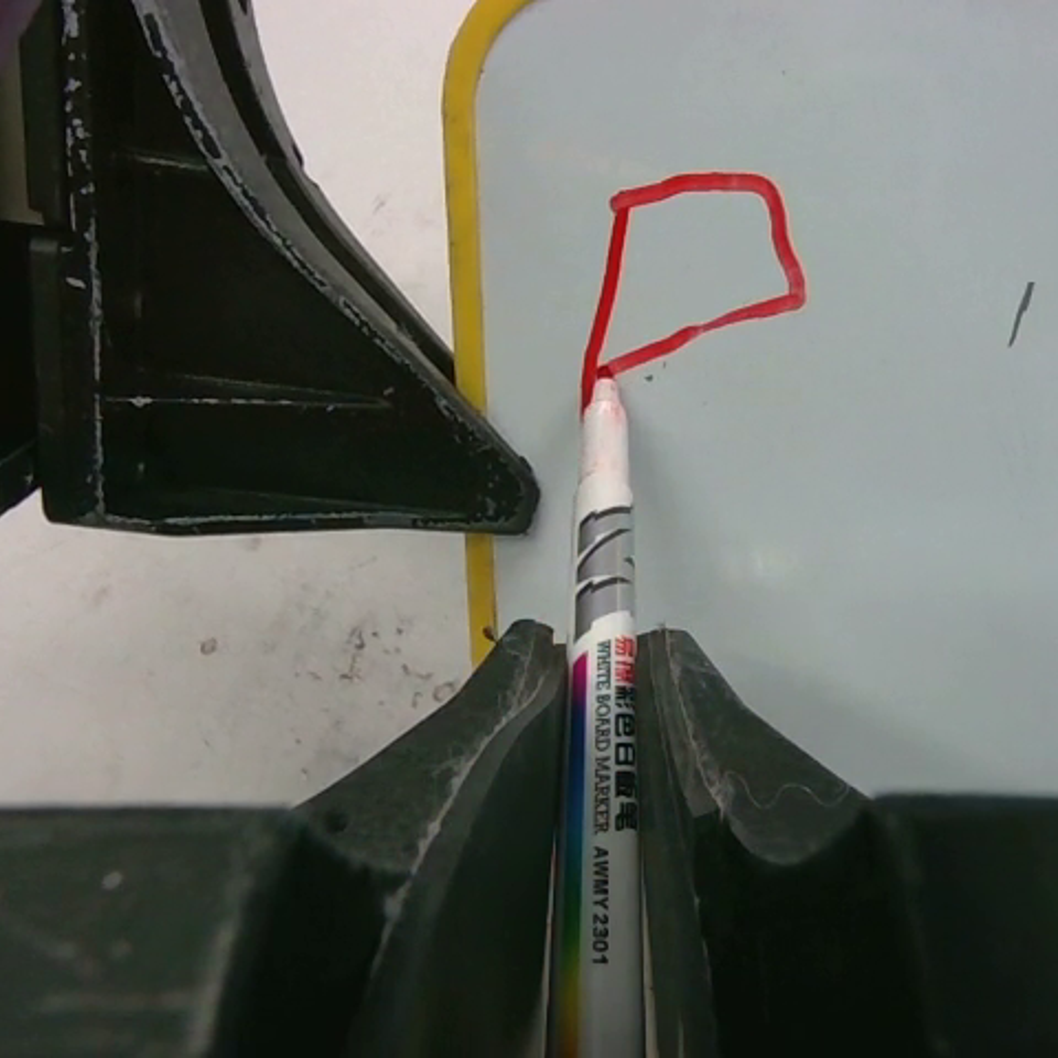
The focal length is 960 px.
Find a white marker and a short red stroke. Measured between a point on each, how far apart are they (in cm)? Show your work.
White marker: pixel (596, 1001), depth ≈ 9.9 cm
Short red stroke: pixel (693, 181), depth ≈ 16.5 cm
Gap in the image plane ≈ 11.0 cm
Depth gap = 16.5 − 9.9 = 6.6 cm
Straight-line distance = √(gap in the image plane² + depth gap²) = √(11.0² + 6.6²) = 12.8 cm
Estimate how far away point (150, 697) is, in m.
0.365
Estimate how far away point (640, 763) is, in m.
0.114
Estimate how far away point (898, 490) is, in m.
0.179
